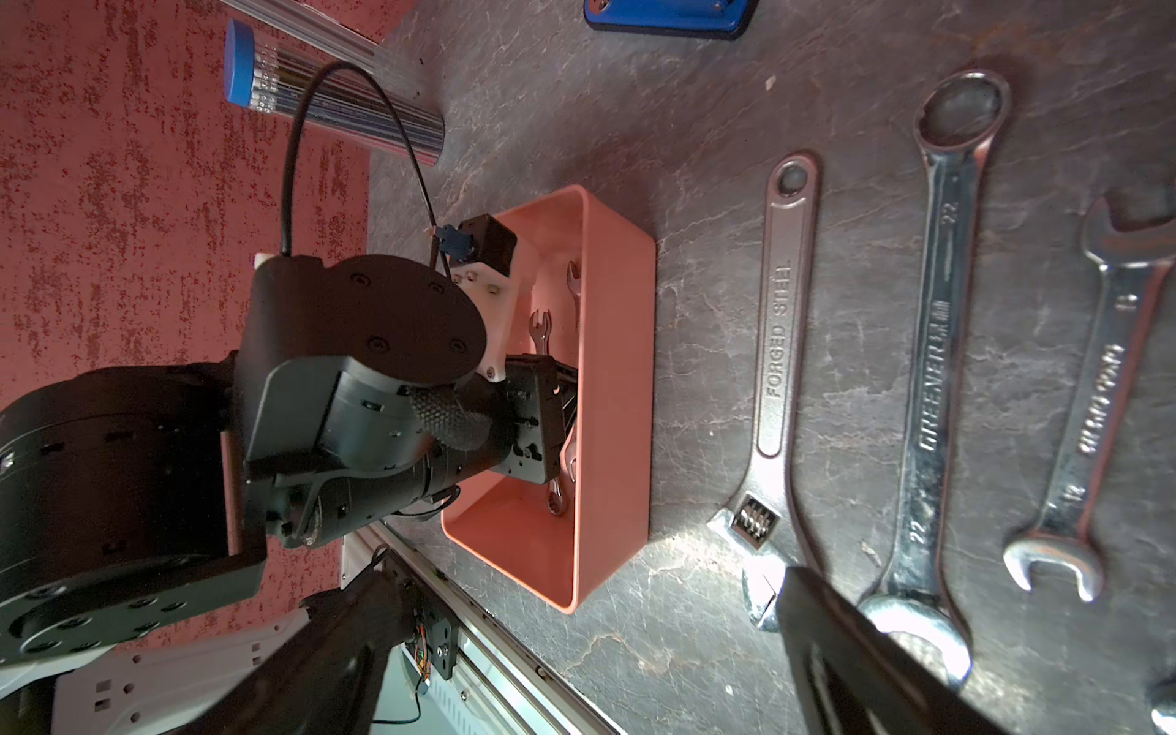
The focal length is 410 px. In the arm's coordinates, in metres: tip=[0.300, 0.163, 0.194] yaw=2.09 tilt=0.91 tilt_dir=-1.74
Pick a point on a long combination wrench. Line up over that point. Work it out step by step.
Long combination wrench: at (941, 356)
Going straight down, the gripper lands at: (819, 478)
Offset right in the picture ≈ 0.053 m
Offset up in the picture ≈ 0.061 m
Picture right, in the arm's axes = (cos(yaw), sin(yaw)) = (cos(2.09), sin(2.09)) = (-0.496, 0.868)
Picture up, in the arm's axes = (-sin(yaw), cos(yaw)) = (-0.868, -0.496)
Move = offset right × picture right + offset up × picture up = 0.053 × (-0.496, 0.868) + 0.061 × (-0.868, -0.496) = (-0.079, 0.016) m
New position = tip + move = (0.300, 0.163) + (-0.079, 0.016) = (0.221, 0.179) m
Distance to move = √((-0.079)² + 0.016²) = 0.081 m
Already lined up (within 0.02 m)? 0.081 ≥ 0.02, so no
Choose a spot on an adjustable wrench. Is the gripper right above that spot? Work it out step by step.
Adjustable wrench: at (780, 356)
Going straight down, the gripper lands at: (819, 478)
Offset right in the picture ≈ -0.017 m
Offset up in the picture ≈ 0.064 m
Picture right, in the arm's axes = (cos(yaw), sin(yaw)) = (cos(2.09), sin(2.09)) = (-0.496, 0.868)
Picture up, in the arm's axes = (-sin(yaw), cos(yaw)) = (-0.868, -0.496)
Move = offset right × picture right + offset up × picture up = -0.017 × (-0.496, 0.868) + 0.064 × (-0.868, -0.496) = (-0.047, -0.046) m
New position = tip + move = (0.300, 0.163) + (-0.047, -0.046) = (0.253, 0.117) m
Distance to move = √((-0.047)² + (-0.046)²) = 0.066 m
Lined up (within 0.02 m)? 0.066 ≥ 0.02, so no
